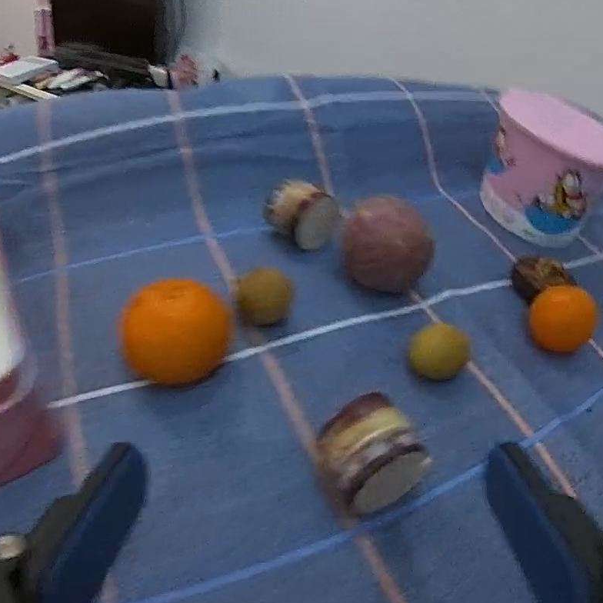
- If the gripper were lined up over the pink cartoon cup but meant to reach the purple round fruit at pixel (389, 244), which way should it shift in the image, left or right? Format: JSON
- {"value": "left"}
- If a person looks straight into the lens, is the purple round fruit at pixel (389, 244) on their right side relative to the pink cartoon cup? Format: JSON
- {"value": "yes"}
